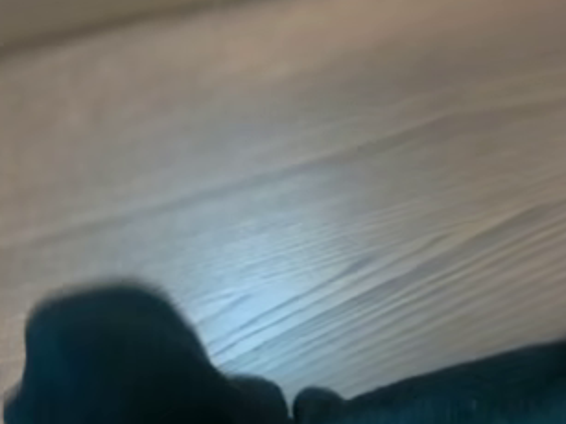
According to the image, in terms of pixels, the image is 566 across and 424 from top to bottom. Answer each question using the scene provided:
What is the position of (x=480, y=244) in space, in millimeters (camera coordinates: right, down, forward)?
(166, 28, 519)

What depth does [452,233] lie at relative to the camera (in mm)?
518

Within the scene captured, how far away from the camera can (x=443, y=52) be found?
57.5 centimetres

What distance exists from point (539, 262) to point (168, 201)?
1.042ft

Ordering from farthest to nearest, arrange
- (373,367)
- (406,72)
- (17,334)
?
(406,72), (373,367), (17,334)

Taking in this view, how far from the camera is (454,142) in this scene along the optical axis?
1.793 ft

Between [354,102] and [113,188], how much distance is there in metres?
0.223

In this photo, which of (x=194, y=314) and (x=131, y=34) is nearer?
(x=194, y=314)

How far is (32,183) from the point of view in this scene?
0.469 metres

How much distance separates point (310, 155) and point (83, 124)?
0.627 feet

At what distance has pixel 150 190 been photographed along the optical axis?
48.5 cm

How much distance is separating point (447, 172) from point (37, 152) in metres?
0.346

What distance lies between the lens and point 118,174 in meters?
0.484

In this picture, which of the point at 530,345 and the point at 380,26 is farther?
the point at 380,26

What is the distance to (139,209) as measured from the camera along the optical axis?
1.568 feet

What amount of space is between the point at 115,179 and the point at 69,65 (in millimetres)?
111

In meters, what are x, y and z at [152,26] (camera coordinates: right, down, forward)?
(-0.116, -0.162, 0.533)

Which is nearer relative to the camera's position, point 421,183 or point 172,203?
point 172,203

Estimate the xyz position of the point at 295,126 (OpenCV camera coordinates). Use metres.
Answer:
(0.010, -0.073, 0.525)

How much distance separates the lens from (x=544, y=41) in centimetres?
59.8

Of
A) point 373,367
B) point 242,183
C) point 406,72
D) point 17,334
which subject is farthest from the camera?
point 406,72

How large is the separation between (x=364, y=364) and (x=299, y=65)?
265 mm

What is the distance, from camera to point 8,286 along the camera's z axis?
44.1 cm
